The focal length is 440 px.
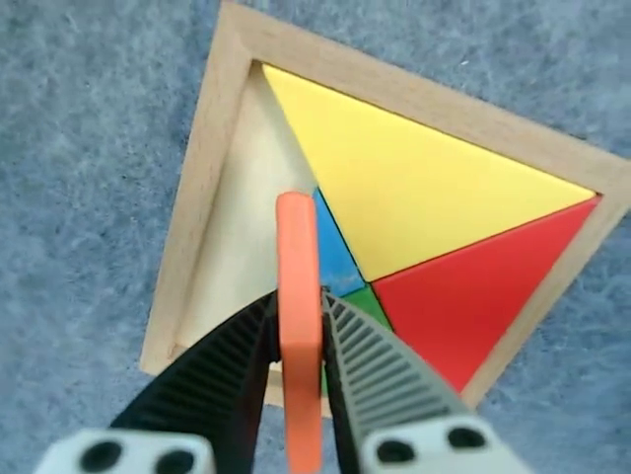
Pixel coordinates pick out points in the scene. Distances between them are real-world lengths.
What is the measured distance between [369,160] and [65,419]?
0.161m

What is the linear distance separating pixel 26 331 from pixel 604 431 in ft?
0.742

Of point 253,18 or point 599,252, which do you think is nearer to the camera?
point 253,18

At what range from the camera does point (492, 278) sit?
0.134 meters

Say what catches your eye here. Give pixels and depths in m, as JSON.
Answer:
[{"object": "large yellow triangle", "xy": [414, 189], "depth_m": 0.122}, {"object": "tray", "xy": [212, 148], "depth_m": 0.121}, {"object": "large red triangle", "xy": [473, 297], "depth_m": 0.138}]

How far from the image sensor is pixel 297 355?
0.108 m

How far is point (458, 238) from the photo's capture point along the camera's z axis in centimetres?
12.8

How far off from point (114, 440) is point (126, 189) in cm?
7.9

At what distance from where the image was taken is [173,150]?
127mm

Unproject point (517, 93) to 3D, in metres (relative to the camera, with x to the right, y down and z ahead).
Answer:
(0.053, -0.038, 0.118)

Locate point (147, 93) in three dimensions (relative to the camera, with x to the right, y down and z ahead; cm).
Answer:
(-4.5, -3.9, 11.9)

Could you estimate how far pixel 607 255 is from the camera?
142 mm

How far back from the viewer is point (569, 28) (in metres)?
0.110

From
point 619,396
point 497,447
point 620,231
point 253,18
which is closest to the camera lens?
point 497,447

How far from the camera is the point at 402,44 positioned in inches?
4.44

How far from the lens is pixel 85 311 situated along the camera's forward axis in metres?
0.154

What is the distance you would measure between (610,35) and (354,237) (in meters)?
0.082

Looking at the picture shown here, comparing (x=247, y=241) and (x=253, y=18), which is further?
(x=247, y=241)
